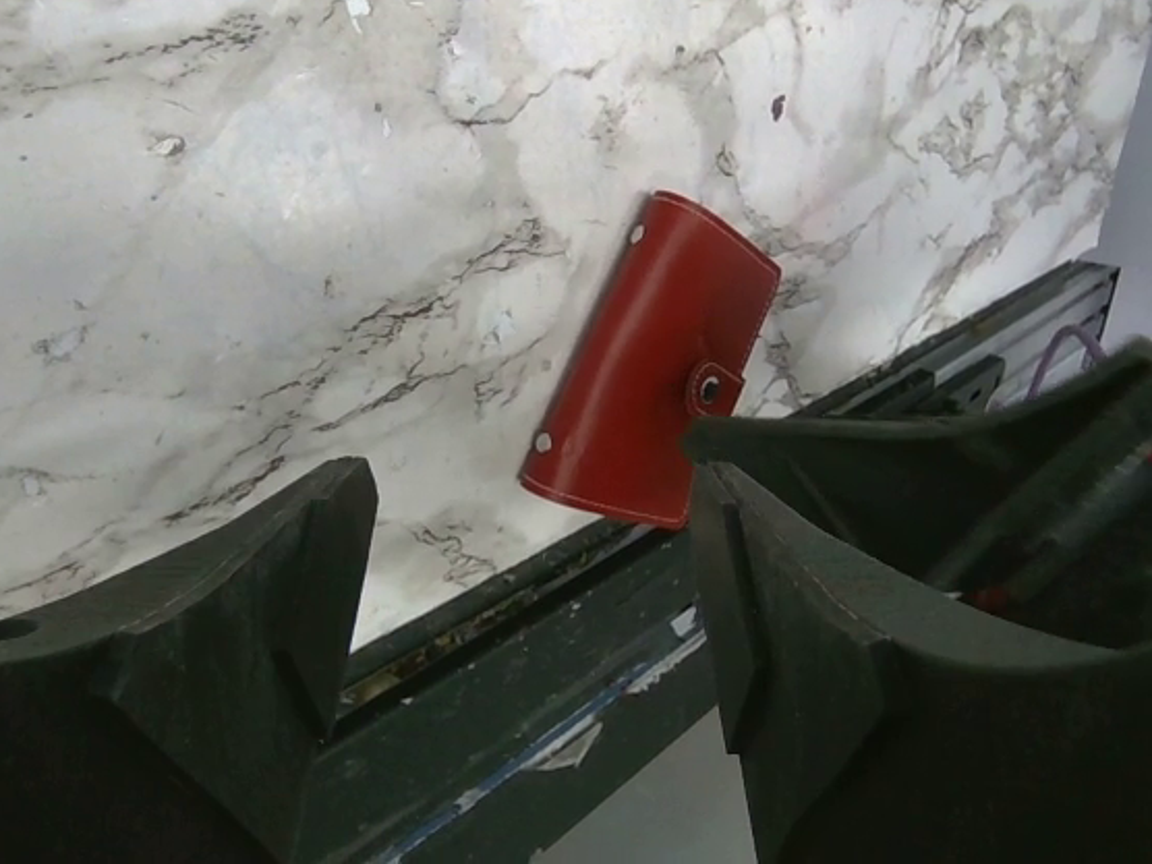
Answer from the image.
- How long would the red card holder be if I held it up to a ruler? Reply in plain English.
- About 10.3 cm, I think.
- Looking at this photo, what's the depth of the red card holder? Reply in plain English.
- Maybe 26.6 cm.
